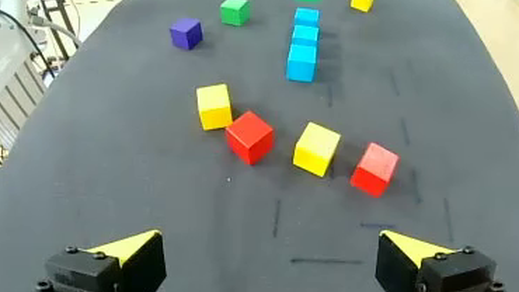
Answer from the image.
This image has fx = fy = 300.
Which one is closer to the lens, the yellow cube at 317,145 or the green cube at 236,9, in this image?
the yellow cube
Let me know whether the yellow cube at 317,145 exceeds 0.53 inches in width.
yes
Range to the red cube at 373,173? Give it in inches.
around 9.2 inches
